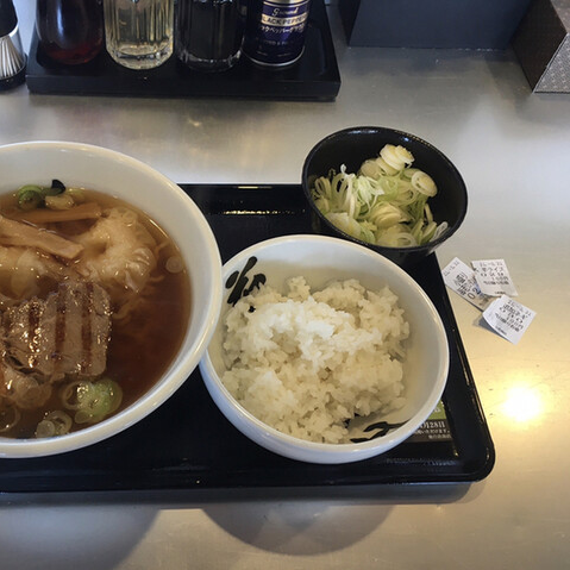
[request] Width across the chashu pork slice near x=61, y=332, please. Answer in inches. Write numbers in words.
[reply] two inches
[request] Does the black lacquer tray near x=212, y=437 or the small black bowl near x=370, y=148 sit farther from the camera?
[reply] the small black bowl
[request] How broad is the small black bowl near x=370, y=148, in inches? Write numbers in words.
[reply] four inches
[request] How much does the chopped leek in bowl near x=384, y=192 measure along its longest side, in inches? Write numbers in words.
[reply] four inches
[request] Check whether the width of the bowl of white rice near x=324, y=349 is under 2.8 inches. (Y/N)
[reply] N
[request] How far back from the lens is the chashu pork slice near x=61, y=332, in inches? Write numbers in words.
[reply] nineteen inches
